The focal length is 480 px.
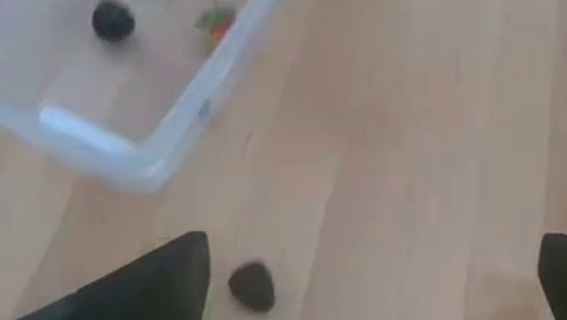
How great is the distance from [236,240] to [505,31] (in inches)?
10.31

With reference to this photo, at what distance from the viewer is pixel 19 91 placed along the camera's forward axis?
0.965ft

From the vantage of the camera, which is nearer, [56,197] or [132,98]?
[56,197]

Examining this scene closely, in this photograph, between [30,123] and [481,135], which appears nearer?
[30,123]

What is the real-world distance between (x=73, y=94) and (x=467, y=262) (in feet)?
0.85

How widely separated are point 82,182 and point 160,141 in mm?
97

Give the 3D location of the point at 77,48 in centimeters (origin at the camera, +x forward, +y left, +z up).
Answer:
(31.0, 12.7, 6.9)

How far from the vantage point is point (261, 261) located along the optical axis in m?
0.27

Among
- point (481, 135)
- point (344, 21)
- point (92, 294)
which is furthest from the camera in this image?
point (344, 21)

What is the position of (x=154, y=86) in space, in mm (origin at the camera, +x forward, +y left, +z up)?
(306, 79, 45)

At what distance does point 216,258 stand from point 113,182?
73 millimetres

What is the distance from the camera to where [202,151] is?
0.961 feet

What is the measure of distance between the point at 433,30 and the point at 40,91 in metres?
0.27

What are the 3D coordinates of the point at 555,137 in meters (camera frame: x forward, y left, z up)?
(0.331, -0.196, 0.017)

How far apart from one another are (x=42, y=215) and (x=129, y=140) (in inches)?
2.45

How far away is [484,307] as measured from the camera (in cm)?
27.6

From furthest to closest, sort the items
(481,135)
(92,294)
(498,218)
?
1. (481,135)
2. (498,218)
3. (92,294)

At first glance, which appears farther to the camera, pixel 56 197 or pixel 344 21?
pixel 344 21

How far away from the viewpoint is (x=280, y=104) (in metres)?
0.31

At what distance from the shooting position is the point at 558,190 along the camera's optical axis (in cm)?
31.3

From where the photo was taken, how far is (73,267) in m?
0.26

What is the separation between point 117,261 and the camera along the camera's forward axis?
26.2 centimetres

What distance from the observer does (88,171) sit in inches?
11.02
